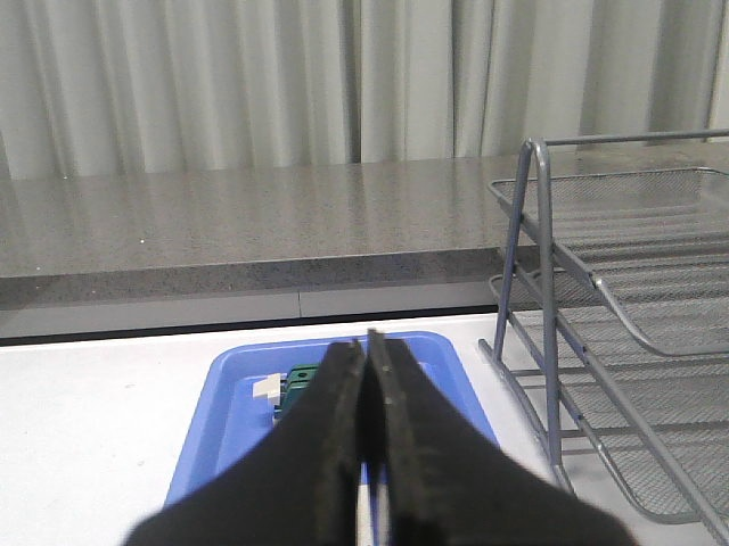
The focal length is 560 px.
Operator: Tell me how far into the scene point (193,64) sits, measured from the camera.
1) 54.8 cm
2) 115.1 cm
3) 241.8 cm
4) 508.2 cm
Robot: 2
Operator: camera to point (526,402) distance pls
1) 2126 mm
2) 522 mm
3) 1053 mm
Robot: 2
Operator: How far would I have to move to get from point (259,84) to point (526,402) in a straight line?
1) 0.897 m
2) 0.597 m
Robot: 1
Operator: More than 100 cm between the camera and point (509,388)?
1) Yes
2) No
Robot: 2
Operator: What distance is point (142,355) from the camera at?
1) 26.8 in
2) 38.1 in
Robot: 1
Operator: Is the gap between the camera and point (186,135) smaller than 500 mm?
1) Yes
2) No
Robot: 2
